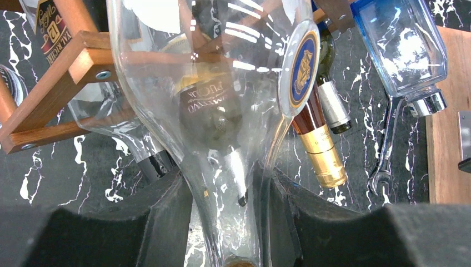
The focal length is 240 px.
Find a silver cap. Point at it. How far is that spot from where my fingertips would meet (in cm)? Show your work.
Where the fingertips would meet: pixel (227, 164), depth ≈ 14.9 cm
Silver cap: pixel (426, 105), depth ≈ 27.1 cm
Forward = object depth - fingertip depth = 27.1 - 14.9 = 12.2 cm
Right of the fingertips ≈ 22.6 cm
Down from the fingertips ≈ -5.2 cm
Straight-line distance = sqrt(forward^2 + right^2 + down^2) = sqrt(12.2^2 + 22.6^2 + (-5.2)^2) = 26.2 cm
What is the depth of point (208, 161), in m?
0.092
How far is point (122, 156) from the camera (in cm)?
33.1
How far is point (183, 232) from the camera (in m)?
0.113
